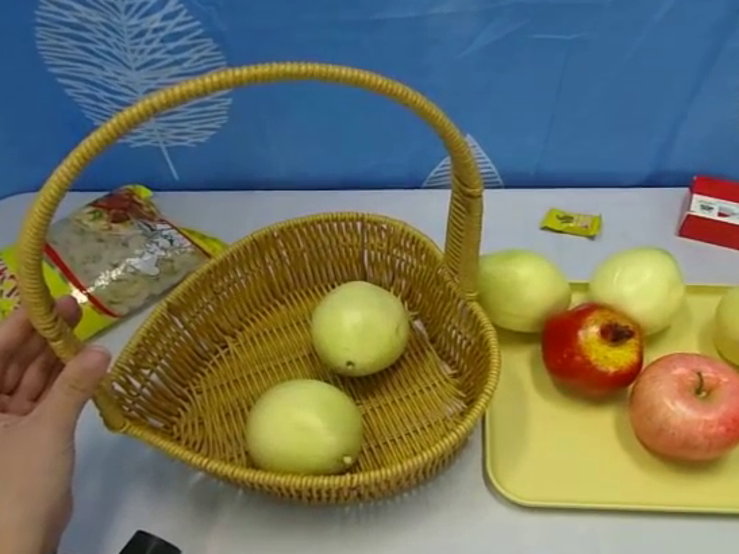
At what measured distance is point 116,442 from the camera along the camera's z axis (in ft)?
1.599

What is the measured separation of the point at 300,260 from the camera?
55.3 cm

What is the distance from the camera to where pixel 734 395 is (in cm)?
39.2

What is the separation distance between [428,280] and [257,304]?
148 millimetres

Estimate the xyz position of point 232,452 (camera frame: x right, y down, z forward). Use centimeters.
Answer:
(-9.8, 14.0, 45.9)

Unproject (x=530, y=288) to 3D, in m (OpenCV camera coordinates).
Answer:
(0.123, 0.009, 0.475)

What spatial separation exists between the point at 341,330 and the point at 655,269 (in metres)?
0.245

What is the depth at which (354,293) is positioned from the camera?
47.0 cm

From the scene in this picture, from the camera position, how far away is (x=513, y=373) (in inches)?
19.51

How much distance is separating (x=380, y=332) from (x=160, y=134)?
1.088ft

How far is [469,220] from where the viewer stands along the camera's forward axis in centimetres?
39.4

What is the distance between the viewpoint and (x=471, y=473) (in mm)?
442

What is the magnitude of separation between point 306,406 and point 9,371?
0.537 feet

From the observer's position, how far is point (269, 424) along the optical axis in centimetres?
39.9

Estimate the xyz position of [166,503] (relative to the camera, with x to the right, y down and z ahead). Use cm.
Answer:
(-14.3, 17.8, 45.4)

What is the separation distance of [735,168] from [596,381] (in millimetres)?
354

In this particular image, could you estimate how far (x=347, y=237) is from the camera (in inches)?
21.08
